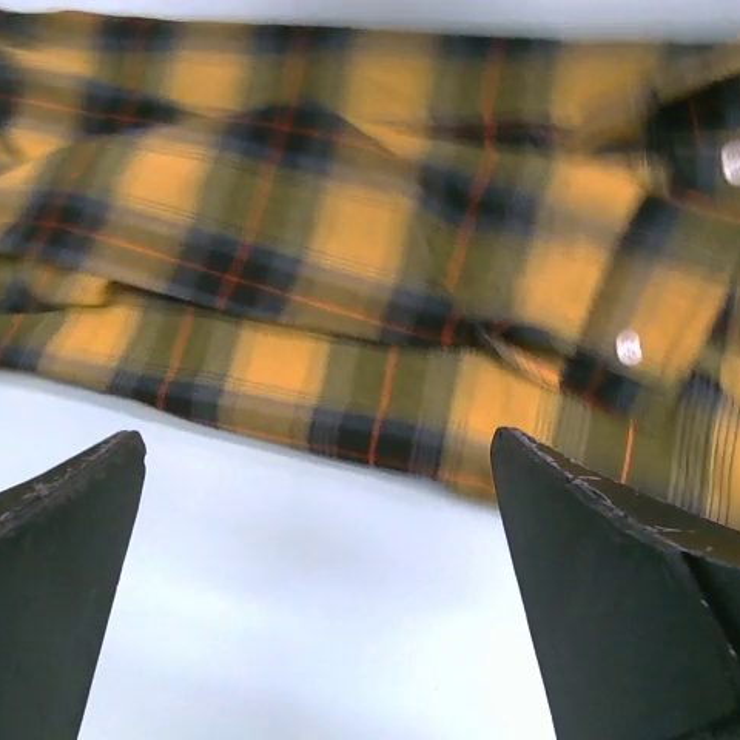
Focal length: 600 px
Should the TCP slide left or right to align with the plaid shirt at pixel x=370, y=247? right
right shift needed to reach the white button at pixel x=737, y=170? Write 1 for yes and 0 for no. 1
Robot, how far forward along the gripper's axis is the white button at pixel x=737, y=170 from your fingertips? about 21 centimeters
